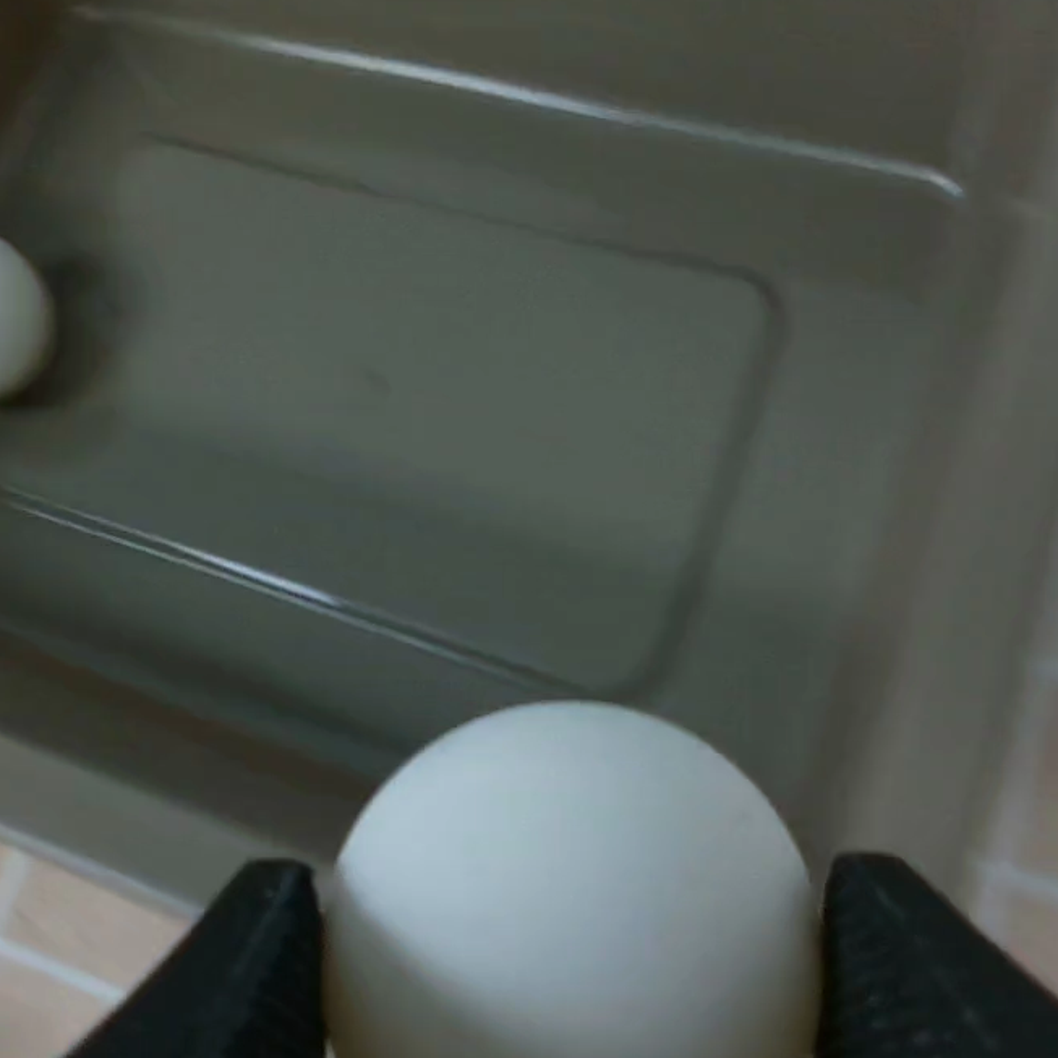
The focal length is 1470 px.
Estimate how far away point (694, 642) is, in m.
0.291
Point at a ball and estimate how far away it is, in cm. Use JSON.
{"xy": [572, 921], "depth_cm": 10.1}
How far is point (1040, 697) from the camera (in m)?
0.276
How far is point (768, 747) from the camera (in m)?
0.281
